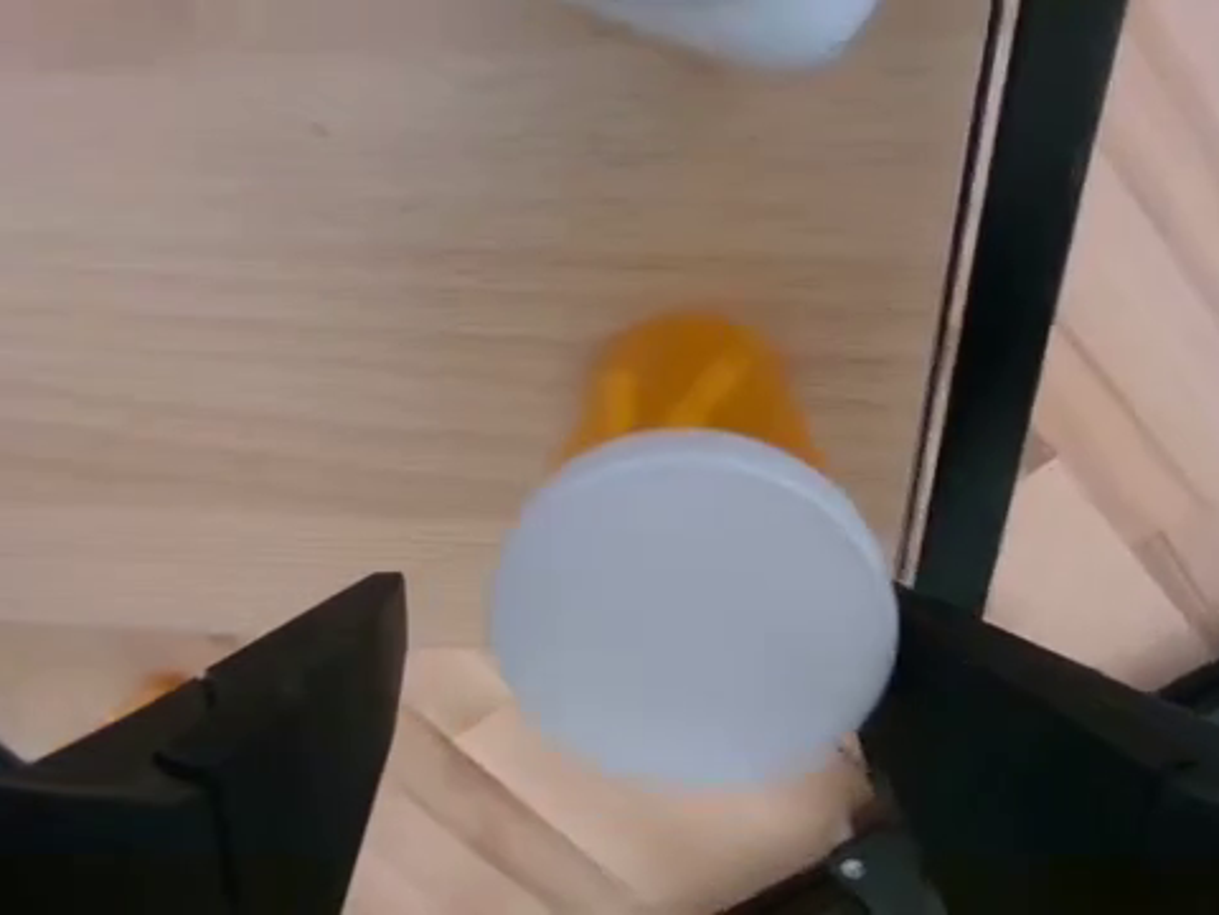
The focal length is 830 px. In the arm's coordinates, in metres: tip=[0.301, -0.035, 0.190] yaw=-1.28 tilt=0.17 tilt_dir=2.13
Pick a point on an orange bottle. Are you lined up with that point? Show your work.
Orange bottle: at (694, 598)
Going straight down, the gripper lands at: (634, 601)
Gap right in the image: about 0.007 m
Gap up in the image: about 0.013 m
Image right, in the arm's axes = (cos(yaw), sin(yaw)) = (cos(-1.28), sin(-1.28)) = (0.287, -0.958)
Image up, in the arm's axes = (-sin(yaw), cos(yaw)) = (0.958, 0.287)
Move = gap right * image right + gap up * image up = 0.007 * (0.287, -0.958) + 0.013 * (0.958, 0.287) = (0.014, -0.003) m
Target = tip + move = (0.301, -0.035) + (0.014, -0.003) = (0.315, -0.038) m
Distance to move = sqrt(0.014^2 + (-0.003)^2) = 0.014 m
Lined up (within 0.02 m)? 0.014 < 0.02, so yes
